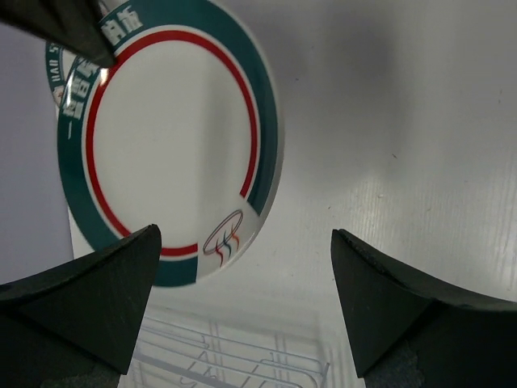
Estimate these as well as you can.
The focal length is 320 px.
Relative to the plate near (171, 133), the gripper is on the right.
Vertical direction in the photo, the dish rack near (183, 351) to the plate near (171, 133): up.
In distance from the camera, the dish rack near (183, 351) compared with the plate near (171, 133) is farther.
In the image, the sideways direction away from the dish rack near (183, 351) for the gripper is right.
